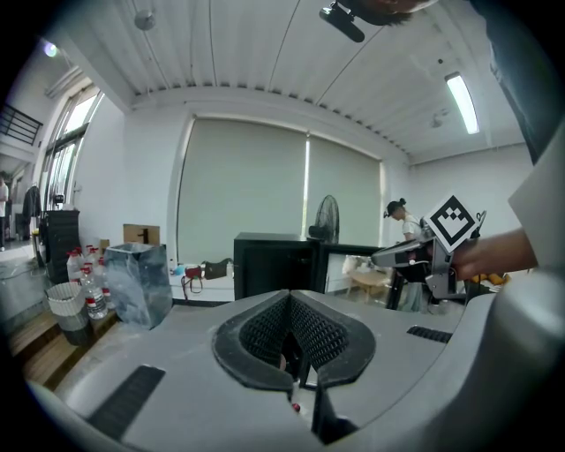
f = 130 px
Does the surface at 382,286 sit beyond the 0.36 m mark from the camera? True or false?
true

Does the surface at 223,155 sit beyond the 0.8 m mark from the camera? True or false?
true

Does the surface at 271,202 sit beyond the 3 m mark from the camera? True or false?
false

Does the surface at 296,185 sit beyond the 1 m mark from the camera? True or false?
true

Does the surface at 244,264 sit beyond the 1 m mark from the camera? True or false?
false

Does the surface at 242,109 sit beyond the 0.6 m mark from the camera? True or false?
true

